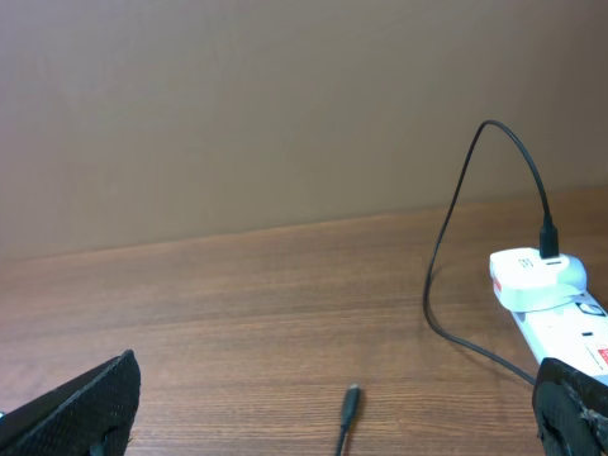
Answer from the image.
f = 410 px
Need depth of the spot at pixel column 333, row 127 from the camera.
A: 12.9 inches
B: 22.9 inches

B

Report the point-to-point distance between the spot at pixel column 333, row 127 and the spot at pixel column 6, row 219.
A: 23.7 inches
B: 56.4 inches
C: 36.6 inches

A

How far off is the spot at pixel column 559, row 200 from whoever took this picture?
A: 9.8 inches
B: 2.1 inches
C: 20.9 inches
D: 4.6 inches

C

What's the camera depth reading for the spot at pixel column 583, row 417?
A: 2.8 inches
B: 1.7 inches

A

